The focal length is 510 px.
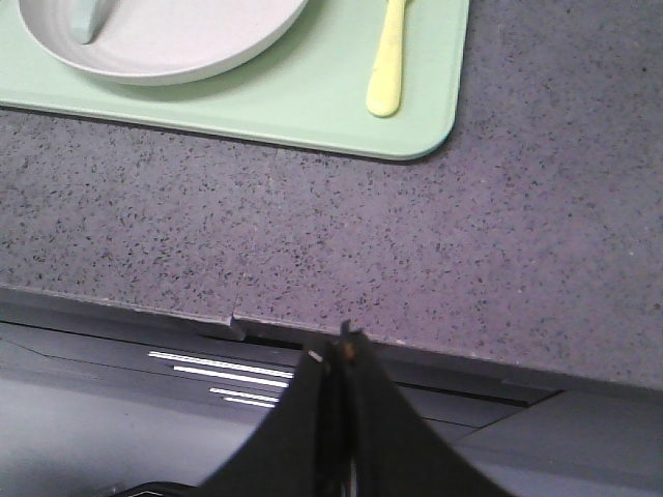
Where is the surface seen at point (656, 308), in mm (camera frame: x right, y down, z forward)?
(178, 39, 279)

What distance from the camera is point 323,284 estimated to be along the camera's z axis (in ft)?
0.972

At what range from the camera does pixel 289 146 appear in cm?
33.9

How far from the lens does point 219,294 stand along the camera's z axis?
0.298 meters

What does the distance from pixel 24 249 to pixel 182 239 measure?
0.321 feet

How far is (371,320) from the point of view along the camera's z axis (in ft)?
0.936

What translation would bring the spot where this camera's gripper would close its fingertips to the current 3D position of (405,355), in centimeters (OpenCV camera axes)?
(4.1, 3.6, 17.5)

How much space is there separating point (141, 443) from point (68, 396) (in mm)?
190

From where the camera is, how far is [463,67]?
360mm

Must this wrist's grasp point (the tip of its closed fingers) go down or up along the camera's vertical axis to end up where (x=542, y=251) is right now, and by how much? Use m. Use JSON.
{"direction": "up", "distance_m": 0.023}

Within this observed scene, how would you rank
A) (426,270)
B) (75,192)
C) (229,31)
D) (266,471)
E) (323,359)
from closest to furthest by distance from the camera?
(266,471) → (323,359) → (426,270) → (75,192) → (229,31)

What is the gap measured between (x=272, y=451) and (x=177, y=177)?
286 millimetres

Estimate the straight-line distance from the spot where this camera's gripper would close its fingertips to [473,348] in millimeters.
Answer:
178

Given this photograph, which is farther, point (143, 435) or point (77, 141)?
point (143, 435)

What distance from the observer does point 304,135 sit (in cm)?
33.7

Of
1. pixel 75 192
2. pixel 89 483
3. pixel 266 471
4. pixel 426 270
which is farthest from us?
pixel 89 483

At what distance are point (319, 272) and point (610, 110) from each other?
21.9 centimetres

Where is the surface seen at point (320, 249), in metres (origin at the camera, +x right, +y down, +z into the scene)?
(-0.005, 0.008, 0.306)

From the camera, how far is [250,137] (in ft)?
1.103

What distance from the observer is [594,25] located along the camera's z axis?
0.369 meters

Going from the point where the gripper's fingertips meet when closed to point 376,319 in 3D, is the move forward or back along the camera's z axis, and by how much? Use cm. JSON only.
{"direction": "forward", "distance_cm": 16.9}

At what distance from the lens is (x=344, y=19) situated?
383mm

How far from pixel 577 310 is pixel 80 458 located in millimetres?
1059

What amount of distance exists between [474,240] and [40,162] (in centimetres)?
28.7

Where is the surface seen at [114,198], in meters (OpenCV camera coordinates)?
(-0.137, -0.024, 0.330)

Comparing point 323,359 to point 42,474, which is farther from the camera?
point 42,474

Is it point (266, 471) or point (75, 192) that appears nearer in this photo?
point (266, 471)
